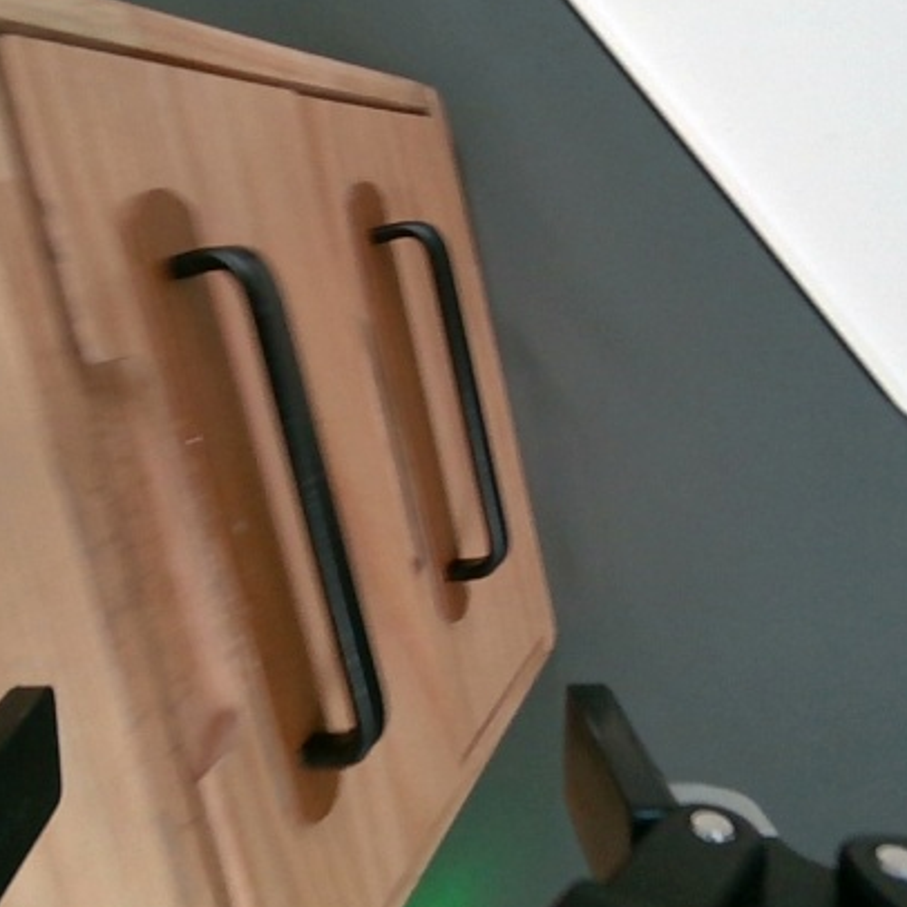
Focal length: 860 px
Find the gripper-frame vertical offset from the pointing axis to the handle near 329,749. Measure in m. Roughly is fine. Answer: 0.07 metres down.
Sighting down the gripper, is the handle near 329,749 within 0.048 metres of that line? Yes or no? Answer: No.
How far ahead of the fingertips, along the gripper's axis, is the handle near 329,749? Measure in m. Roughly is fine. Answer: Around 0.11 metres.
